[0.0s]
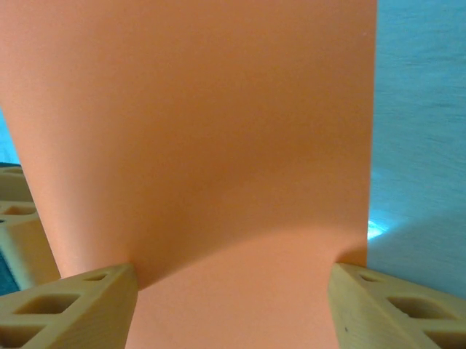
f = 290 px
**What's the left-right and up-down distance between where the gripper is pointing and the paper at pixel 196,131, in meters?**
0.011 left, 0.044 up

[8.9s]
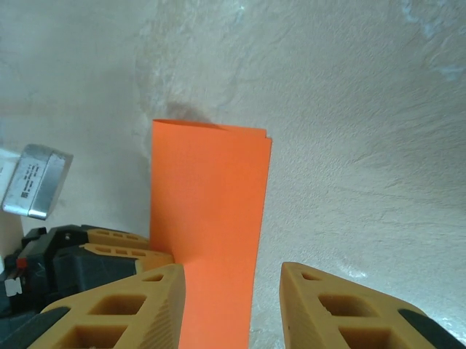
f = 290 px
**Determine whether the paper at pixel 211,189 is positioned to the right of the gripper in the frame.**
No

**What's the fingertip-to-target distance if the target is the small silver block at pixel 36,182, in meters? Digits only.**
0.144

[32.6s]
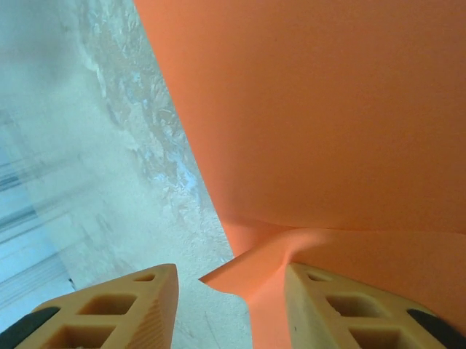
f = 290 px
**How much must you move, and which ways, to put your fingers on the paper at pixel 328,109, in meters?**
0.020 right, 0.057 up, 0.007 back

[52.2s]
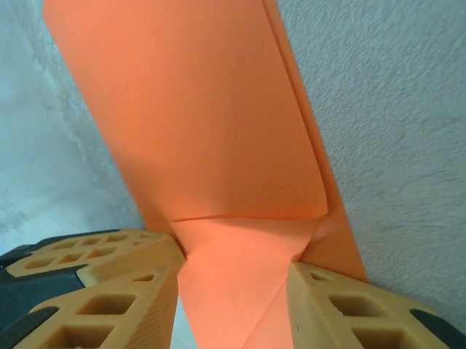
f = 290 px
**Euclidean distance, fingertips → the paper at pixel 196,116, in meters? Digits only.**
0.053

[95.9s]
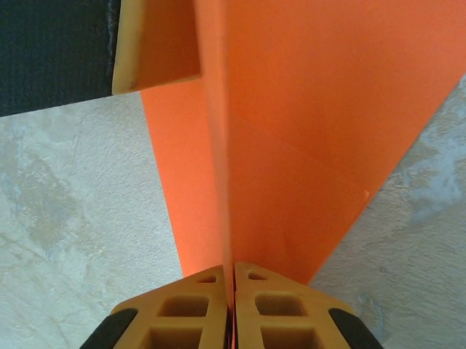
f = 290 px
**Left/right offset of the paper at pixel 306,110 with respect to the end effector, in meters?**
0.021 right

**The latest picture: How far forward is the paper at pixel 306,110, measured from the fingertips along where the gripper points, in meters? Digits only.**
0.013

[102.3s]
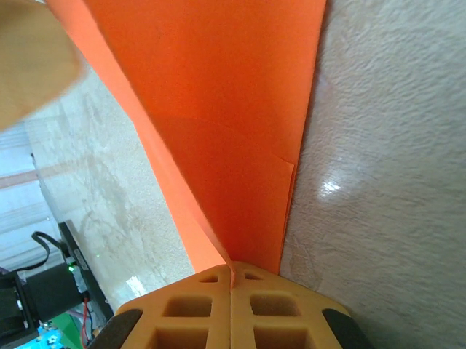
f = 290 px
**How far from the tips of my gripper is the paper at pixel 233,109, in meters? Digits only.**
0.057

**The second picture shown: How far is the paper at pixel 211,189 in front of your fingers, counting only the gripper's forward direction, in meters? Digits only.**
0.097

